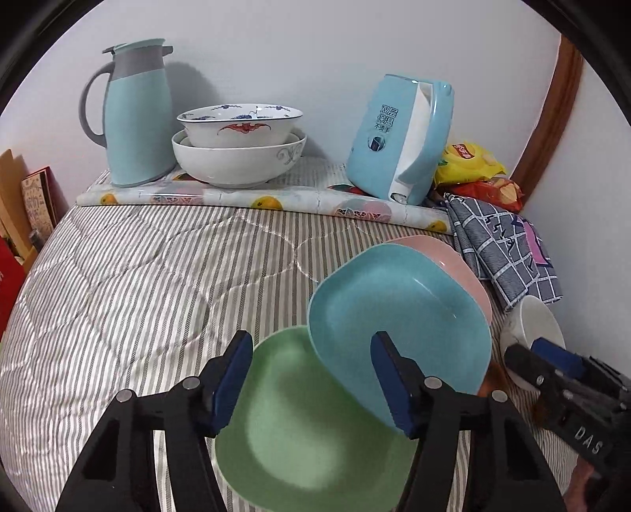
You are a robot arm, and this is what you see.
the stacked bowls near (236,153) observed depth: 23.3 cm
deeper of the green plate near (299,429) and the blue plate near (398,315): the blue plate
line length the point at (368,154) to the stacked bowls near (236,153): 18.9 cm
